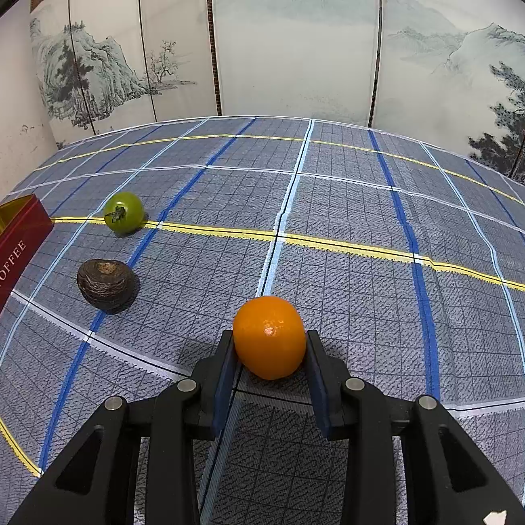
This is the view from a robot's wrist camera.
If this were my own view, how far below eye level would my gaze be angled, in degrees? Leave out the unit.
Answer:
48
